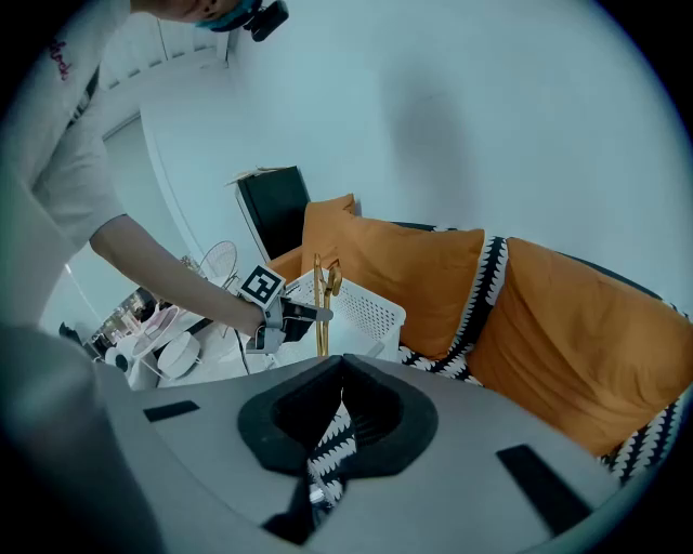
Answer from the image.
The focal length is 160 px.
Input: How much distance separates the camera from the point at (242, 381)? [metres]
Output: 0.064
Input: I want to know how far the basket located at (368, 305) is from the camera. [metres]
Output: 0.424
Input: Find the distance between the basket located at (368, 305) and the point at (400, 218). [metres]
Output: 0.351
